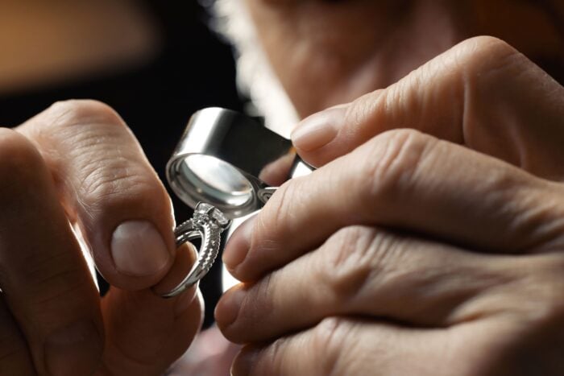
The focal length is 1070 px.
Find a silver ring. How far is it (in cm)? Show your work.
Location: (209, 242)
Edge pixels: (176, 295), (213, 206)
Size in the image = sqrt((213 - 176)^2 + (295 - 206)^2) = 96 px
Real size ≈ 2.3 cm
Distance from the camera = focal length * real size / size in the image = 1070 * 2.3 / 96 = 25.6 cm
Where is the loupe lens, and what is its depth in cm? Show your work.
Location: (214, 181)
Edge pixels: (178, 165), (252, 197)
Size in the image = sqrt((252 - 178)^2 + (197 - 165)^2) = 81 px
Real size ≈ 2.1 cm
Distance from the camera = focal length * real size / size in the image = 1070 * 2.1 / 81 = 27.7 cm
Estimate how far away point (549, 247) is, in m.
0.221
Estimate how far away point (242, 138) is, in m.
0.254
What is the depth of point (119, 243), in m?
0.260
